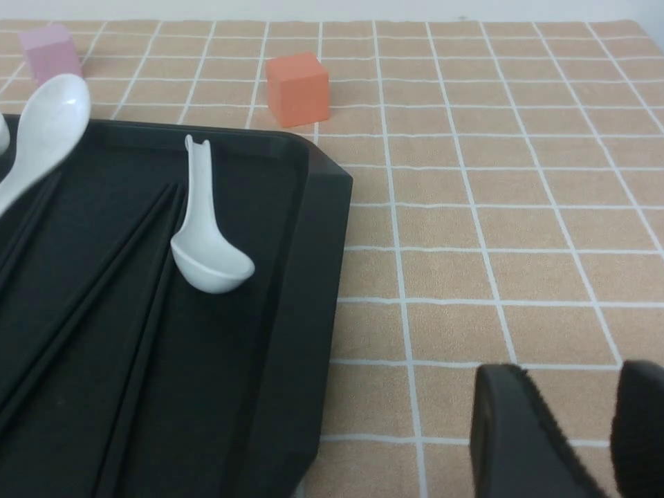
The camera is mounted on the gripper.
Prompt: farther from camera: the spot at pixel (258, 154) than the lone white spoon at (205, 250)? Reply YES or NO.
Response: YES

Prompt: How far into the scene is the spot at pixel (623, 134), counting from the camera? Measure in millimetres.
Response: Roughly 468 millimetres from the viewpoint.

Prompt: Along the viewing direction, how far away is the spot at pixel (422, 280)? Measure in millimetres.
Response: 355 millimetres or so.

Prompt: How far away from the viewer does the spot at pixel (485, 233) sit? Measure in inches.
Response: That's 15.2 inches.

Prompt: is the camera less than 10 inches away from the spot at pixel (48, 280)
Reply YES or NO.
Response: NO

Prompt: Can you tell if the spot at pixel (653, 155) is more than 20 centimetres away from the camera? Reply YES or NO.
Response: YES

